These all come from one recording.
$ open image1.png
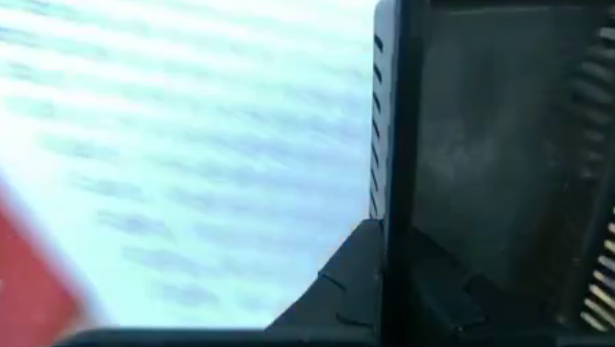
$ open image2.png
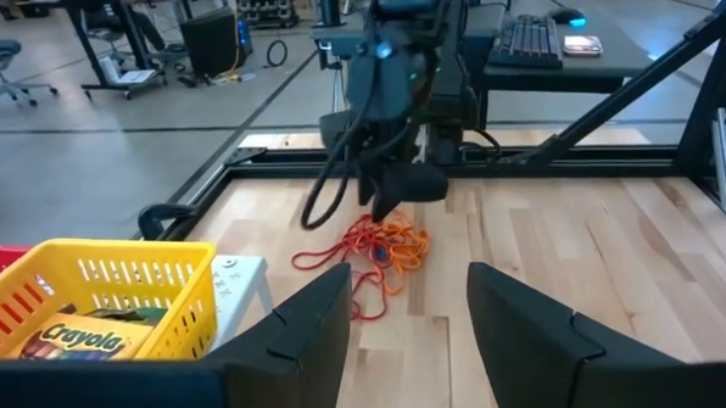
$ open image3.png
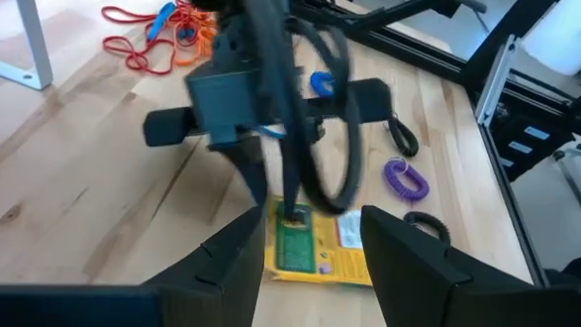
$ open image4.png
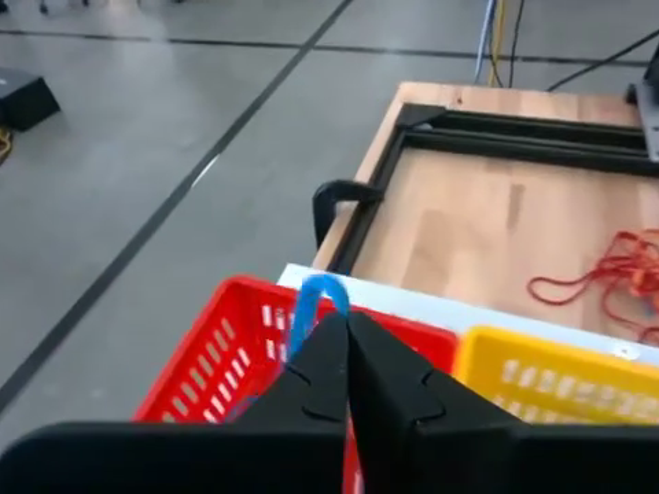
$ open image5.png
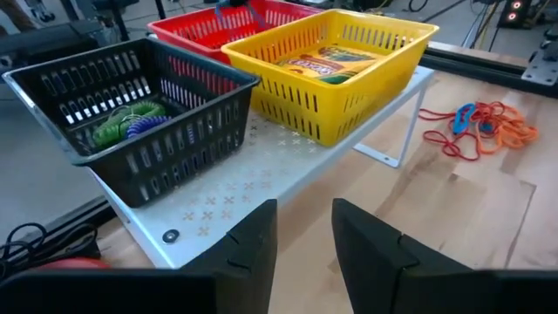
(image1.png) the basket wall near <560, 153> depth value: 17 centimeters.
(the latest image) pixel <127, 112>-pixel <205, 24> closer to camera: Pixel <127, 112>.
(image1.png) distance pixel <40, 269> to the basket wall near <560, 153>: 28 centimeters.
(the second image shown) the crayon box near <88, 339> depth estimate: 20 centimeters.
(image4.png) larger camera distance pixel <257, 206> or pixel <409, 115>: Pixel <257, 206>.
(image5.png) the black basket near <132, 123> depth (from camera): 21 centimeters.
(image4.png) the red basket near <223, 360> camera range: 21 centimeters.
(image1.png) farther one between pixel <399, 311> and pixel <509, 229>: Pixel <509, 229>.
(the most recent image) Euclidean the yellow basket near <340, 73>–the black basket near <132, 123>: 16 centimeters.
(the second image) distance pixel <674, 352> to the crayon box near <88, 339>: 45 centimeters.
